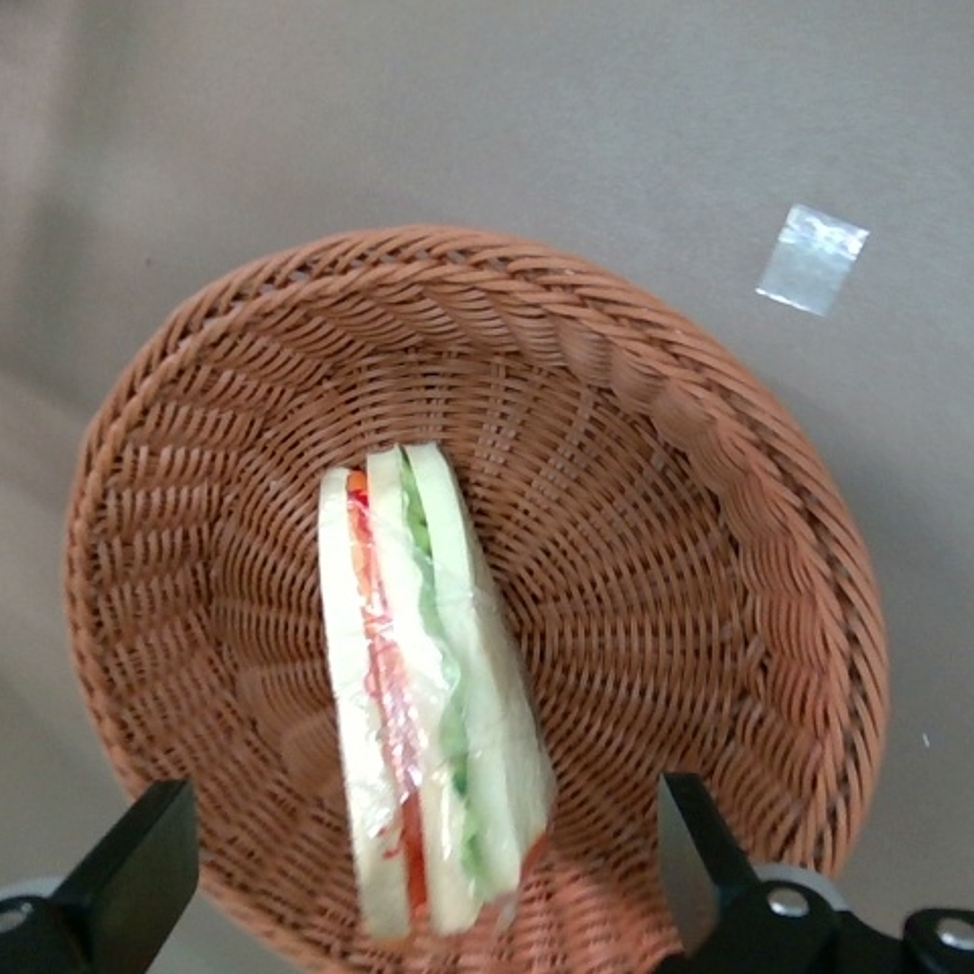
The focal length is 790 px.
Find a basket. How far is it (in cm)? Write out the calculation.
Pixel: (699, 528)
Endpoints: (67, 599), (877, 599)
Span in pixels = 877 - 67 = 810 px
Real span: about 28.5 cm
Distance from the camera = focal length * real span / span in pixels = 790 * 28.5 / 810 = 27.8 cm
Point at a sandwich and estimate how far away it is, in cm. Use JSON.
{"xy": [427, 713], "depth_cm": 22.4}
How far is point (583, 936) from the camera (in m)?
0.302
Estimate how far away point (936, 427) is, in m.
0.262
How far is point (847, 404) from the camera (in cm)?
26.8
